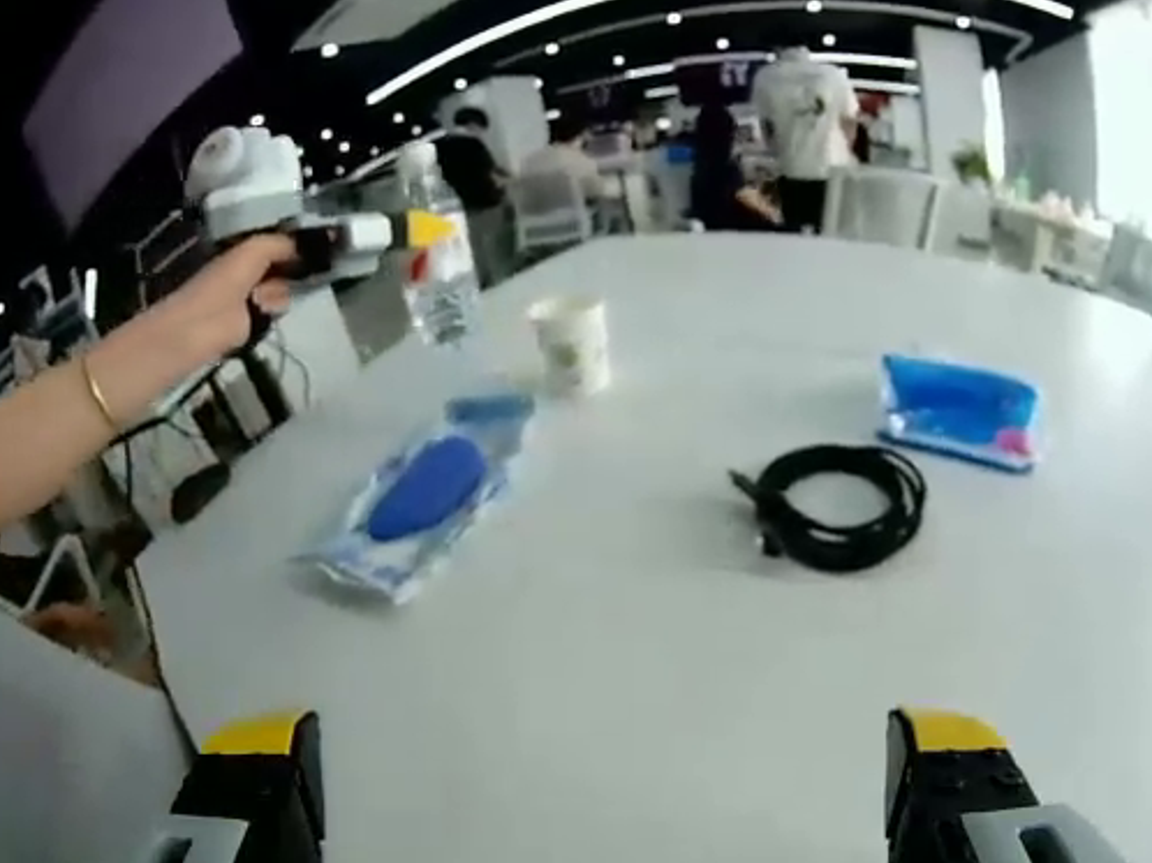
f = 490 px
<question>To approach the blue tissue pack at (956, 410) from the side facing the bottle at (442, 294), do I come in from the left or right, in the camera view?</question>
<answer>Left</answer>
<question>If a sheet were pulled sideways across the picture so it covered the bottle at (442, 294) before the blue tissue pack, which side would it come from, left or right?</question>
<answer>Left</answer>
